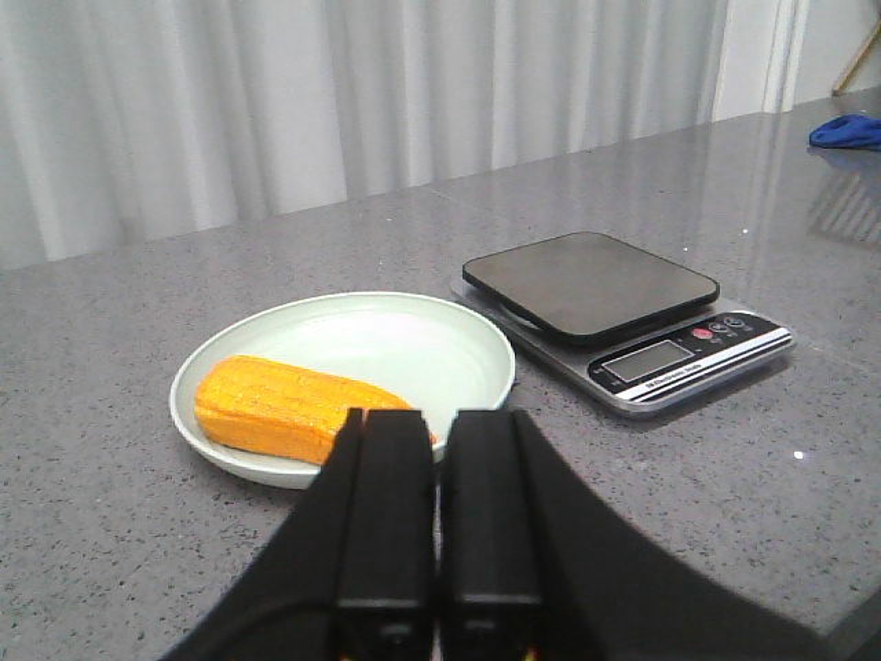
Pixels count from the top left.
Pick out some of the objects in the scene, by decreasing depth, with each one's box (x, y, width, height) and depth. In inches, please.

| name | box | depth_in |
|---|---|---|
| blue cloth | [809, 114, 72, 37] | 36.2 |
| white plate | [169, 292, 346, 197] | 17.5 |
| digital kitchen scale | [453, 233, 341, 184] | 16.8 |

